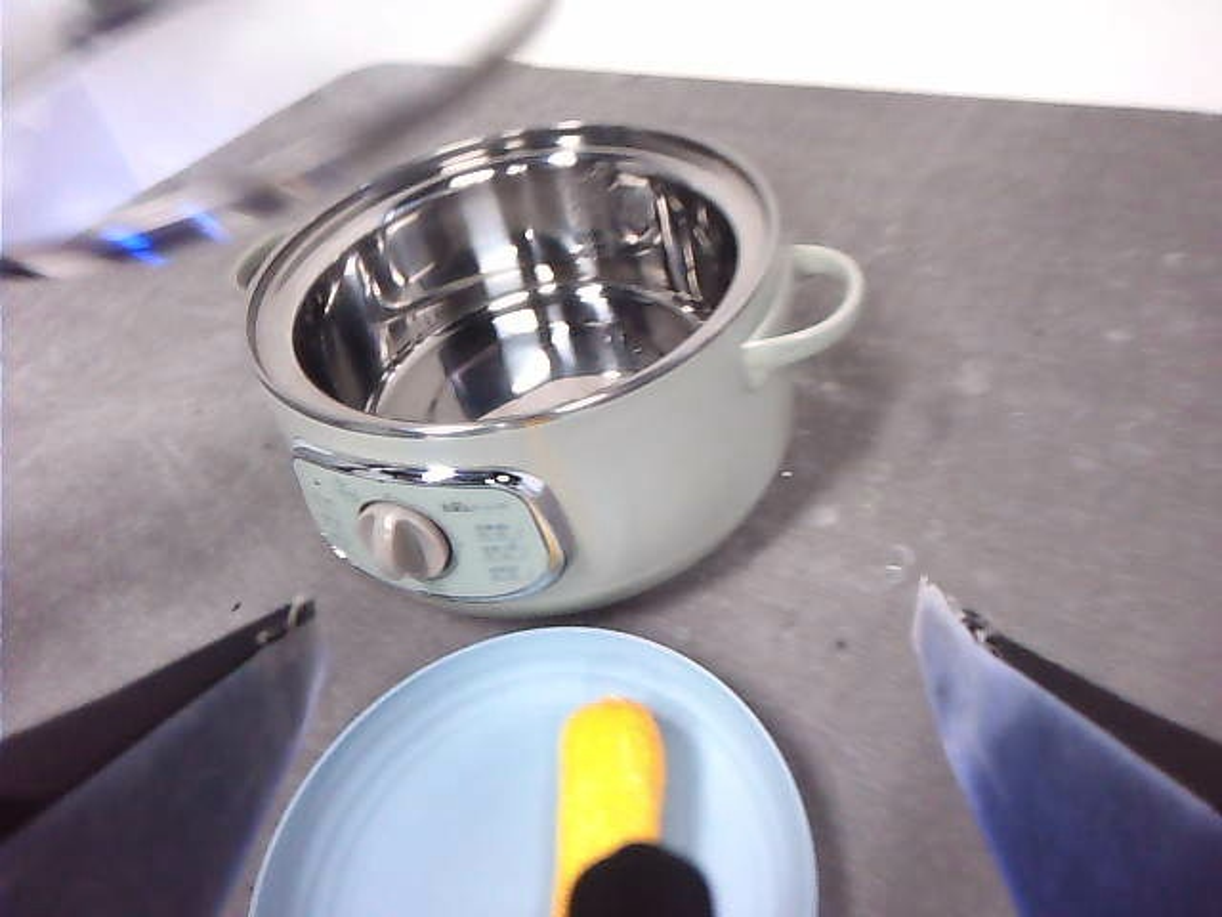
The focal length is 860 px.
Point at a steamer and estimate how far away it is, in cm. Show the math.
Position in the image: (648, 480)
Edges: (294, 463), (845, 256)
Span in pixels = √((845 − 294)² + (463 − 256)²) = 589 px
True span ≈ 24.3 cm
Distance from the camera = focal length × true span ÷ span in pixels = 860 × 24.3 ÷ 589 = 35.5 cm
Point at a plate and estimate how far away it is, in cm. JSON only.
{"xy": [421, 801], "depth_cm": 34.7}
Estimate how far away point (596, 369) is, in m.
0.50
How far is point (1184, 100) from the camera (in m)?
0.62
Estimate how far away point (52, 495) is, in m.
0.53
